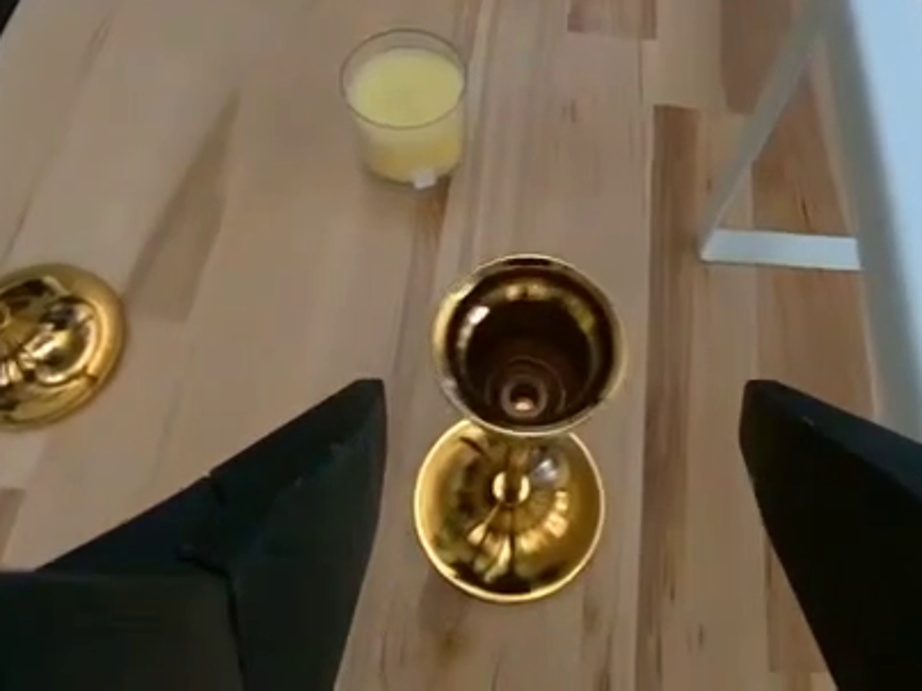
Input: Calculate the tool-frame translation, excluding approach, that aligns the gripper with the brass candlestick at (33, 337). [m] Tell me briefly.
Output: Go 0.188 m to the left and 0.060 m down.
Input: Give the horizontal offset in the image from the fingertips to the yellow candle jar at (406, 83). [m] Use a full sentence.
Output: To be in line with the yellow candle jar at (406, 83), the fingertips should slide 0.052 m to the left.
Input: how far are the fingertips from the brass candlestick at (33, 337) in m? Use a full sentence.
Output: The straight-line distance between the gripper tips and the brass candlestick at (33, 337) is 0.249 m.
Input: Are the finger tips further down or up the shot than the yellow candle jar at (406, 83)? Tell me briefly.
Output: In the shot, the finger tips appear further down.
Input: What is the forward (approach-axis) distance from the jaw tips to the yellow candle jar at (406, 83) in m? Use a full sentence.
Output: Depth-wise, along the approach, the yellow candle jar at (406, 83) lies in front of the fingers by 0.209 m.
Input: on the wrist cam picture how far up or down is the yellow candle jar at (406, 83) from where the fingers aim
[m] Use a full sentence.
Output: The gripper's vertical error to the yellow candle jar at (406, 83), expressed in its own frame, is 0.025 m up.
